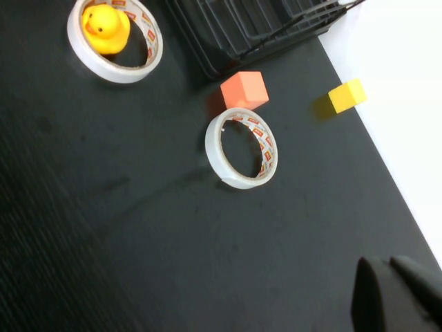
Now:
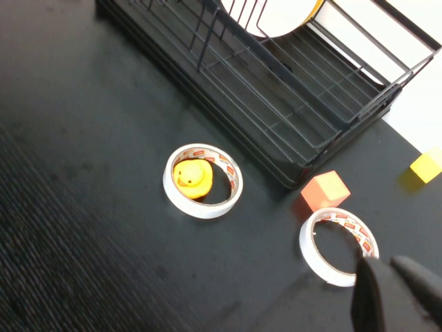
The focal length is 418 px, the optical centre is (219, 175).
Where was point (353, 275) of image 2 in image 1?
[248, 179]
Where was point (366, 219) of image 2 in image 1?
[274, 130]
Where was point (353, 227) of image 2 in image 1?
[261, 135]
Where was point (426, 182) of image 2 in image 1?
[337, 112]
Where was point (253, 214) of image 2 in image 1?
[165, 92]
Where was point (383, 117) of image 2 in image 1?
[319, 37]
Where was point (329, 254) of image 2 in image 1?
[231, 154]
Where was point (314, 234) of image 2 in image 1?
[222, 130]
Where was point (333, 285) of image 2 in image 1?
[227, 184]
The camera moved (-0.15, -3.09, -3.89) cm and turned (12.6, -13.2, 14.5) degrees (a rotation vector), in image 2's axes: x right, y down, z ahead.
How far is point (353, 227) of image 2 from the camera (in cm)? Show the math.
Same point in image 1: (261, 135)
Lens distortion: small
Without the rotation = (261, 135) rotated by (-12.6, 13.2, -14.5) degrees = (362, 205)
Disparity in y = 205 - 227 = -22 px
Pixels from centre = 205 - 175 = 30 px
Depth = (focal length * move down - pixels from centre * move ahead) / disparity = (418 * (-3.09) - 30 * (-3.89)) / (-22) = (-1291.62 - (-116.7)) / (-22) = -1174.92 / (-22) = 53.4 cm
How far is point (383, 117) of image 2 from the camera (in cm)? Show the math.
Same point in image 1: (319, 37)
Lens distortion: small
Without the rotation = (319, 37) rotated by (-12.6, 13.2, -14.5) degrees = (391, 94)
Disparity in y = 94 - 117 = -23 px
Pixels from centre = 94 - 175 = -81 px
Depth = (focal length * move down - pixels from centre * move ahead) / disparity = (418 * (-3.09) - (-81) * (-3.89)) / (-23) = (-1291.62 - 315.09) / (-23) = -1606.71 / (-23) = 69.9 cm
